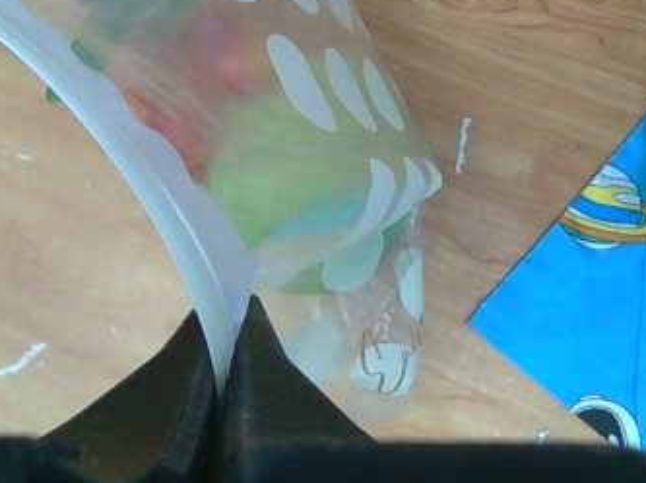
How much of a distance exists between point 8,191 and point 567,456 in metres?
0.390

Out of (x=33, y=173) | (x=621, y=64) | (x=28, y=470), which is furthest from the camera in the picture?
(x=33, y=173)

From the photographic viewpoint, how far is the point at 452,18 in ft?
1.154

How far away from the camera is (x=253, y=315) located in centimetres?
13.0

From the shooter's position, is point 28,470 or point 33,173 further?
point 33,173

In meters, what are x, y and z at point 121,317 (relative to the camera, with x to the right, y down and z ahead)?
(-0.103, 0.039, 0.380)

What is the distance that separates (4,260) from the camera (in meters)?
0.385

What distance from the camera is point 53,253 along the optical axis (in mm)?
381

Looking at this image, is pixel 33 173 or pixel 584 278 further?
pixel 33 173

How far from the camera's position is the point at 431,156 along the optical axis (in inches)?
13.86

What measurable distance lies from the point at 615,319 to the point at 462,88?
126mm

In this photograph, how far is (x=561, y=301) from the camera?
0.355m

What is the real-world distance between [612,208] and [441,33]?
0.363 feet

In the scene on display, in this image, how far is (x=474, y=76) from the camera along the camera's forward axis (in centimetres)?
35.3

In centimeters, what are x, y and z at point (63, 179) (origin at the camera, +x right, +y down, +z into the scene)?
(-13.4, -3.2, 37.8)

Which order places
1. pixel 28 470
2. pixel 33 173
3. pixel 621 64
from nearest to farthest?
pixel 28 470, pixel 621 64, pixel 33 173

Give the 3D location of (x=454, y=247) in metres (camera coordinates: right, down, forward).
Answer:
(0.061, 0.002, 0.360)

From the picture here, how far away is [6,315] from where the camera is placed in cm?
38.7

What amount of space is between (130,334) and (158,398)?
0.301 metres

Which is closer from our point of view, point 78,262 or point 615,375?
point 615,375

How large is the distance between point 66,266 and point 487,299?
0.689 ft

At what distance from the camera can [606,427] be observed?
0.359 metres

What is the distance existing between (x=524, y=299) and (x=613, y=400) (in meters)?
0.060
